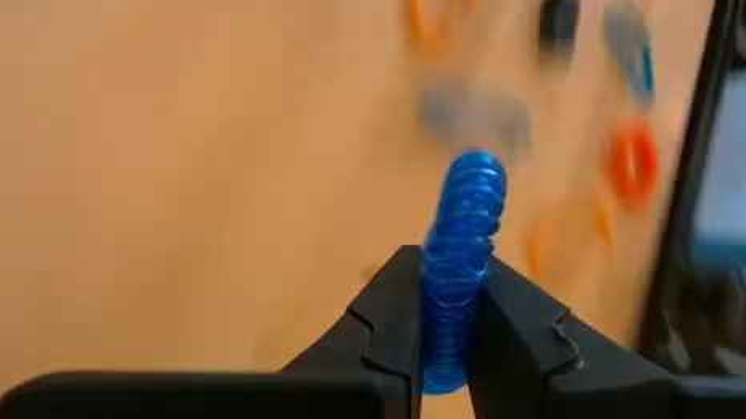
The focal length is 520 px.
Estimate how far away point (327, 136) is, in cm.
28.2
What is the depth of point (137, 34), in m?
0.25
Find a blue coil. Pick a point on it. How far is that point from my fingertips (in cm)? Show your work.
Where the fingertips would meet: pixel (438, 270), depth ≈ 11.0 cm
Blue coil: pixel (458, 245), depth ≈ 8.3 cm
Forward = object depth - fingertip depth = 8.3 - 11.0 = -2.7 cm
Right of the fingertips ≈ 0.1 cm
Down from the fingertips ≈ -0.8 cm
Straight-line distance = √(forward² + right² + down²) = √((-2.7)² + 0.1² + (-0.8)²) = 2.8 cm
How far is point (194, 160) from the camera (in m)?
0.25
